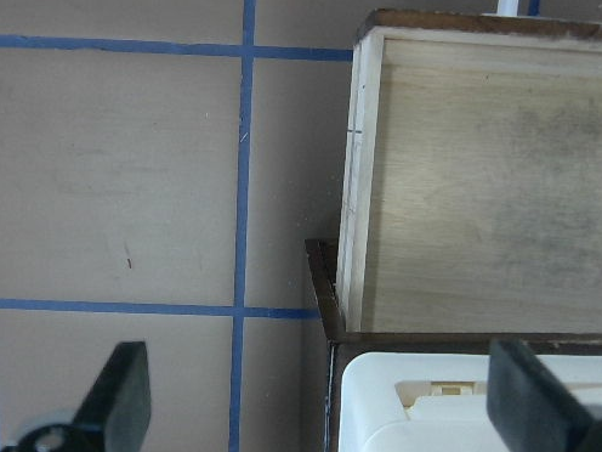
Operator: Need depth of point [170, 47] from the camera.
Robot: Depth: 47.2 cm.
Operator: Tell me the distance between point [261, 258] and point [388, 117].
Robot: About 20.1 cm apart.
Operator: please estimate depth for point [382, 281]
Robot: Depth: 39.6 cm.
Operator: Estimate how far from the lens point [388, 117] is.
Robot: 37.6 cm or so.
